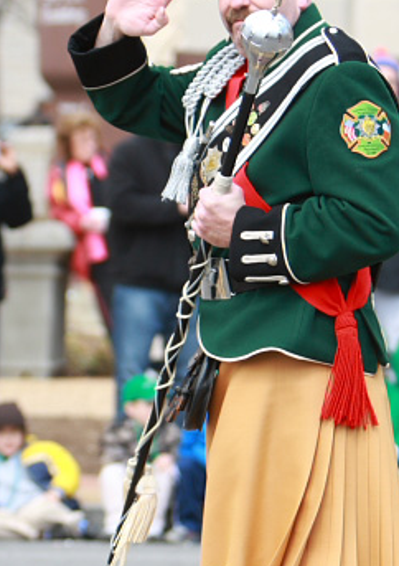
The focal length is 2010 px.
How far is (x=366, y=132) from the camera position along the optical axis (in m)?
4.49

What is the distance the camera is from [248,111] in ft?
15.2

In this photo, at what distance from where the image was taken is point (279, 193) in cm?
464

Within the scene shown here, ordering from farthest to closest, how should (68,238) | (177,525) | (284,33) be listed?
1. (68,238)
2. (177,525)
3. (284,33)

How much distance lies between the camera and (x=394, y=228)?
176 inches

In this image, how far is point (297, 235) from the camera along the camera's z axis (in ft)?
14.7

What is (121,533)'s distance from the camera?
4809mm

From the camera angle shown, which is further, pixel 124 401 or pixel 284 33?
pixel 124 401

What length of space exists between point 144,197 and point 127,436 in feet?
4.32

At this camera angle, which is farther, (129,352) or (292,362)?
(129,352)

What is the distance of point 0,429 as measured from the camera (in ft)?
33.2

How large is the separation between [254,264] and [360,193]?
29 centimetres

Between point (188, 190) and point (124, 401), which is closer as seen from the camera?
point (188, 190)

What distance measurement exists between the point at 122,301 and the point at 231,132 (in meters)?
6.33

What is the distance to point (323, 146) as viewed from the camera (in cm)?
451

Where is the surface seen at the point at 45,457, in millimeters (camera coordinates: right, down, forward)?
(-782, 886, 10191)

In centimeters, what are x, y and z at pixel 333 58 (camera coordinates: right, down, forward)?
(30, -51, 457)

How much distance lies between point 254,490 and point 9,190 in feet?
21.5

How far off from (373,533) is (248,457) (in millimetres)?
346

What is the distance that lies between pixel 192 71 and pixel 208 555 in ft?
4.03

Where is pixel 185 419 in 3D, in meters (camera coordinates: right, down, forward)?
(-0.03, 0.33, 4.81)

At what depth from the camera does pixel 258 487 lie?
456cm

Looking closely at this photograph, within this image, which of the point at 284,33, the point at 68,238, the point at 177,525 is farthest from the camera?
the point at 68,238
